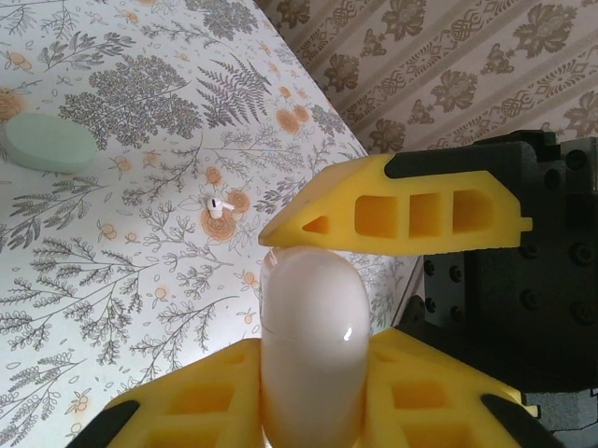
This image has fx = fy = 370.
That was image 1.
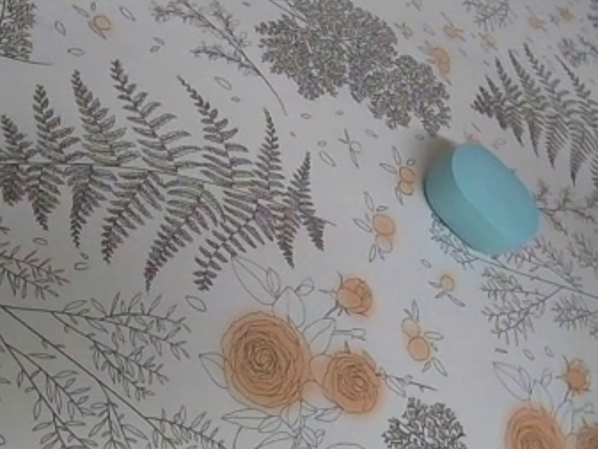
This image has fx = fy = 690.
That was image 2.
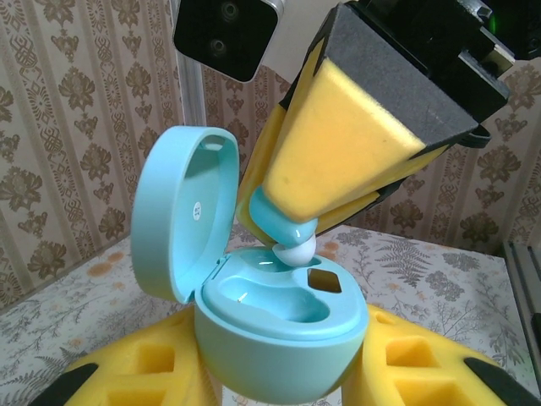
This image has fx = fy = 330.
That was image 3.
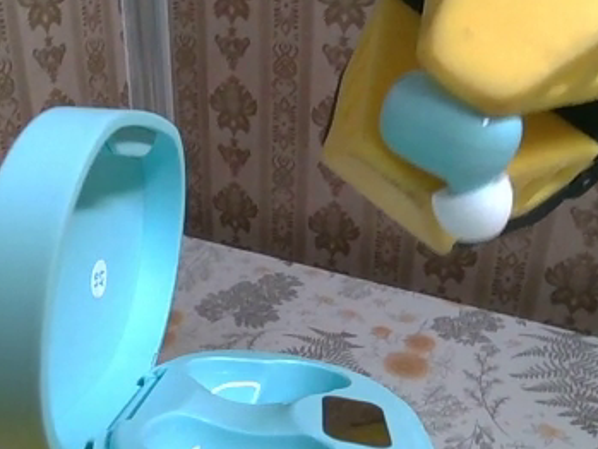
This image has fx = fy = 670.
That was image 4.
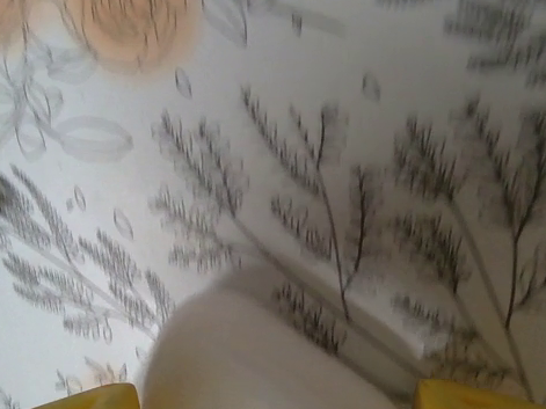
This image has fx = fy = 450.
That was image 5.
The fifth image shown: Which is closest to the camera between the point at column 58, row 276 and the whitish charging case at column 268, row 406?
whitish charging case at column 268, row 406

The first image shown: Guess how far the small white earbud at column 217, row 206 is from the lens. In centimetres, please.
38.2

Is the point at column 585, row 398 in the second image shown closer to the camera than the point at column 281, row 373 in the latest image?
Nope.

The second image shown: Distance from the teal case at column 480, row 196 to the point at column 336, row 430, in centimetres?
13.8

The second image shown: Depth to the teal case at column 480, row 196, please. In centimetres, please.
34.5

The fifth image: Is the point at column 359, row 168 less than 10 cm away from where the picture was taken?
Yep.

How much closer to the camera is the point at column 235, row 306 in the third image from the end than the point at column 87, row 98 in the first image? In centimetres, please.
27.1

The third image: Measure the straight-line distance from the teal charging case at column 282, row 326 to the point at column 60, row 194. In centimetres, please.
65.0

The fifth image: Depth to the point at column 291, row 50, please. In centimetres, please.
8.4

